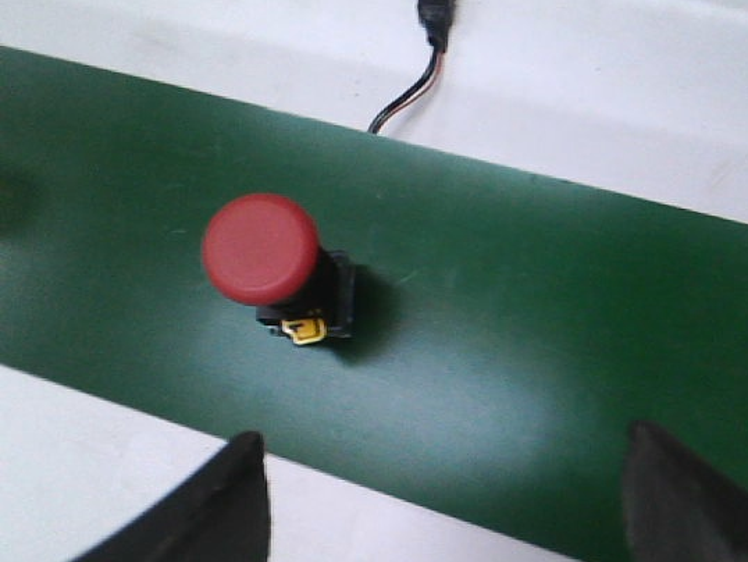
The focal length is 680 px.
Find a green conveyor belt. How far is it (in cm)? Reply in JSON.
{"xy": [538, 312], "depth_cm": 28.0}
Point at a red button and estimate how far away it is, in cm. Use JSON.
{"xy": [260, 239], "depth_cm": 21.2}
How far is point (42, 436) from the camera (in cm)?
36.0
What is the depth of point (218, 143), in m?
0.314
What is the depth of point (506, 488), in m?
0.263
